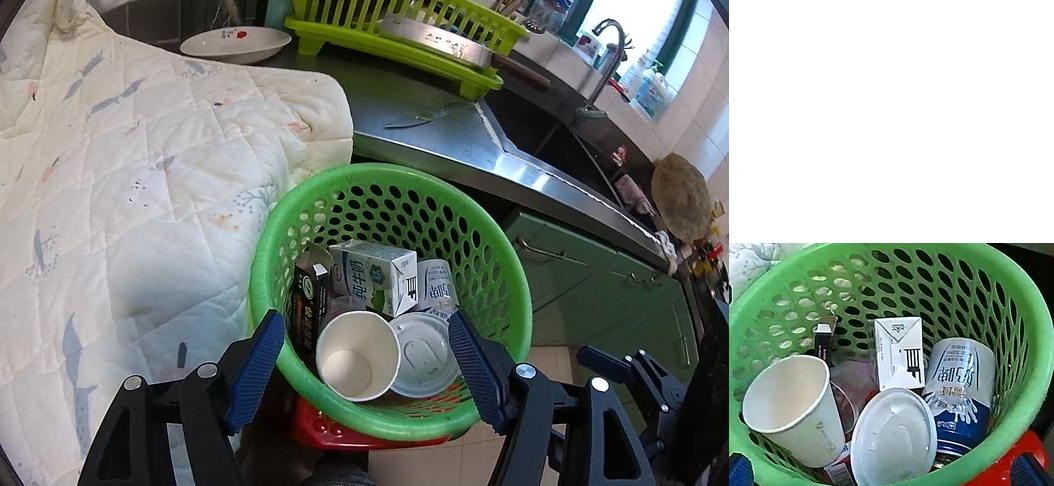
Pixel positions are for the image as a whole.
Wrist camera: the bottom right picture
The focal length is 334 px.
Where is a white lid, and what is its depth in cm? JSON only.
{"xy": [894, 437], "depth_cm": 28.4}
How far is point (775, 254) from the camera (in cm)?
30.9
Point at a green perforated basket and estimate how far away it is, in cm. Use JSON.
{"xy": [1031, 321], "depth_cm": 22.5}
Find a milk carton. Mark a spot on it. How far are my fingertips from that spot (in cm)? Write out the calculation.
Where the fingertips would meet: at (881, 456), depth ≈ 12.9 cm
Milk carton: at (899, 354), depth ≈ 29.2 cm
Forward = object depth − fingertip depth = 29.2 − 12.9 = 16.3 cm
Right of the fingertips ≈ 1.7 cm
Down from the fingertips ≈ -4.6 cm
Distance = √(forward² + right² + down²) = √(16.3² + 1.7² + (-4.6)²) = 17.0 cm
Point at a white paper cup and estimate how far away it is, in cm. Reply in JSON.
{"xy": [794, 410], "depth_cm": 25.1}
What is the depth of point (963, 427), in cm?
25.8
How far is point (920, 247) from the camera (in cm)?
31.8
